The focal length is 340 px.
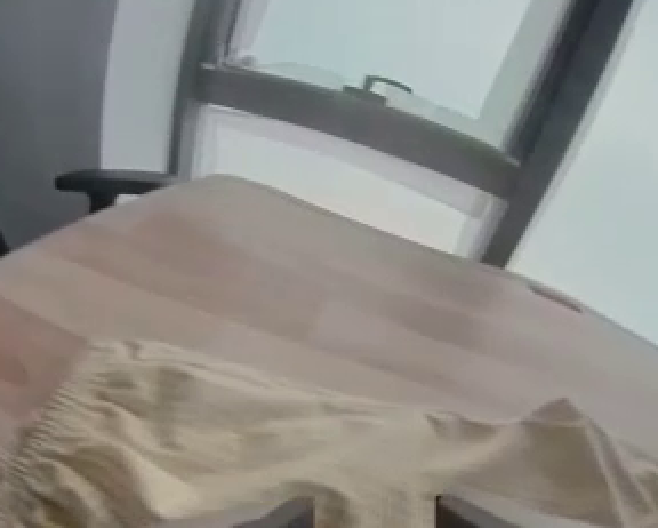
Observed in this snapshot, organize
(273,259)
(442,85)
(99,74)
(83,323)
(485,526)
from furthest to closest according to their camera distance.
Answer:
(442,85) → (99,74) → (273,259) → (83,323) → (485,526)

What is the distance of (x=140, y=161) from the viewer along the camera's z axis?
0.846 meters

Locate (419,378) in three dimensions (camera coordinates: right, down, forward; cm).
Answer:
(7.7, 9.8, 27.6)

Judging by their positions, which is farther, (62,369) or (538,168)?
(538,168)

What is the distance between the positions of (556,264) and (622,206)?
0.844ft

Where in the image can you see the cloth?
(323, 451)

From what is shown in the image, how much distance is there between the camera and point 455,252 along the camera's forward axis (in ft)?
3.075

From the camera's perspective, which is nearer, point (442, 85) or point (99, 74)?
point (99, 74)

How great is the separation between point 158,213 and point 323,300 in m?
0.263

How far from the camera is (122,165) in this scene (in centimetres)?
78.8

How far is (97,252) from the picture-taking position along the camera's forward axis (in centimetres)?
33.6

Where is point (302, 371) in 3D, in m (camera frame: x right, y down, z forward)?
(-0.021, 0.081, 0.253)

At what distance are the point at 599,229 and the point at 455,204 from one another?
441 millimetres

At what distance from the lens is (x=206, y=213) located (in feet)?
1.591

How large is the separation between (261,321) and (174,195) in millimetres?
326

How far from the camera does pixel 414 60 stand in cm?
82.6

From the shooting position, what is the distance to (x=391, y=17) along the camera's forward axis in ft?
2.627

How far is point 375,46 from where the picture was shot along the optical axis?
83.8cm
